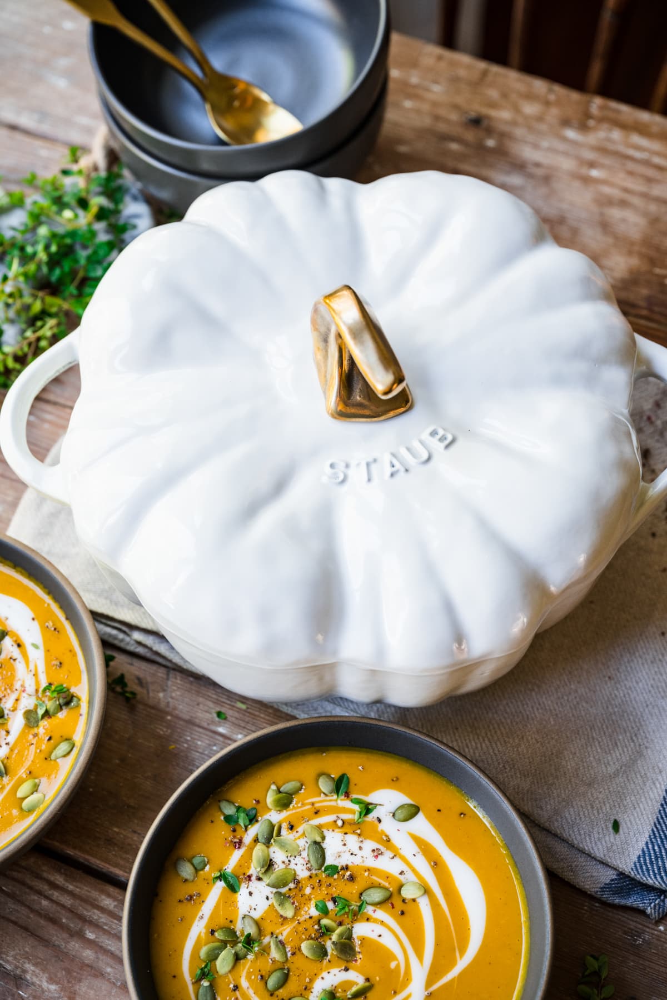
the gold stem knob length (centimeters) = 5.7
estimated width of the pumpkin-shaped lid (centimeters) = 24.4
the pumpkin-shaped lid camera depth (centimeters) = 59.9
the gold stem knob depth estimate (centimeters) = 56.7
